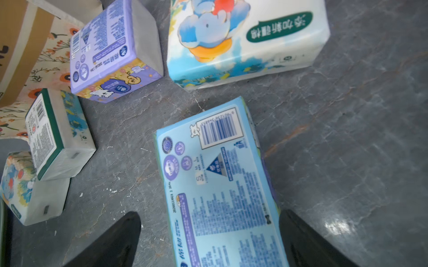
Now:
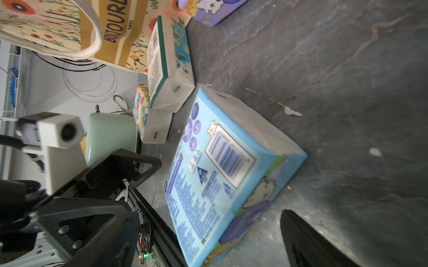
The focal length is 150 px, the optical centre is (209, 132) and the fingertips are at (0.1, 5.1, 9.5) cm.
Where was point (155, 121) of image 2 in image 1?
[45, 193]
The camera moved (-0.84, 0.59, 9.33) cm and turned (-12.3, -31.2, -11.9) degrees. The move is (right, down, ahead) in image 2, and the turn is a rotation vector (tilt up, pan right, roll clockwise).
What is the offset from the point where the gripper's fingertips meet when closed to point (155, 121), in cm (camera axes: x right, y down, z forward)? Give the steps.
Same point in image 1: (45, 193)
Lens distortion: small
With the camera's turn undone = (45, 193) rotated by (12.3, 31.2, 11.9) degrees = (164, 129)
Parallax in x = 164 - 155 = 9 px, too small to triangulate
Depth ≈ 32.0 cm
Right of the camera ≈ -11.6 cm
Down from the camera ≈ -2.2 cm
From the fingertips = (right, down, depth) - fingertips = (-11.6, -2.2, 32.0) - (0.1, 5.1, 9.5) = (-11.7, -7.3, 22.5) cm
Would closing now pinch that exact spot? no
